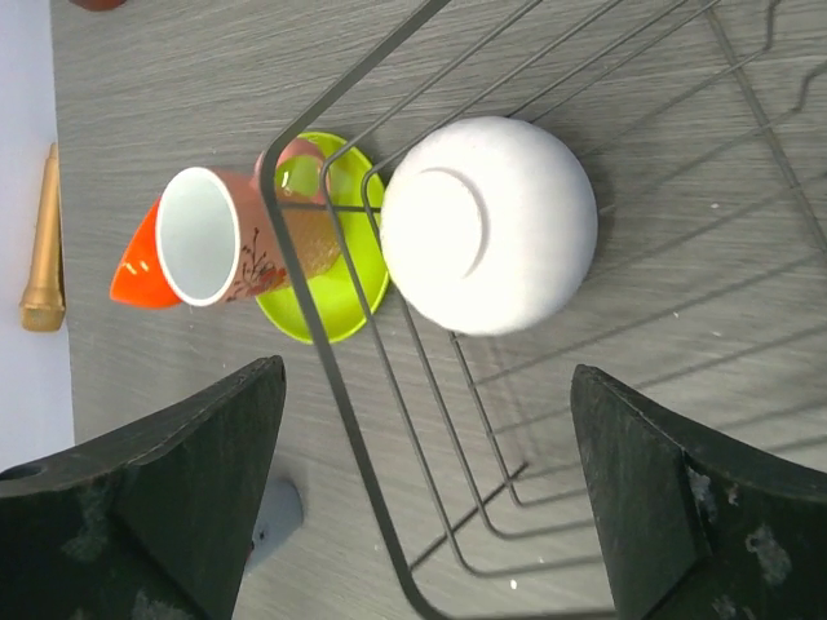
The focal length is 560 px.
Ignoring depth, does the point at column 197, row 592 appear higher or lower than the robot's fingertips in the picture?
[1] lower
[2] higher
1
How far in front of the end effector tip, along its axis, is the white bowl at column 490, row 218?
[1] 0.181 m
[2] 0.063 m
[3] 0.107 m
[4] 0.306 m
3
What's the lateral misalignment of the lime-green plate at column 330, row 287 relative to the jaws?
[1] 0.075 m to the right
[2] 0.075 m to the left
2
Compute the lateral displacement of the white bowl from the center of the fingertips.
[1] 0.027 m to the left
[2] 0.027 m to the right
2
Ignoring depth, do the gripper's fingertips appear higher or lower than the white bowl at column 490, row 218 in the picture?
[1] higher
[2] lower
2
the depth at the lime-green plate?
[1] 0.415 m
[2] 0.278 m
1
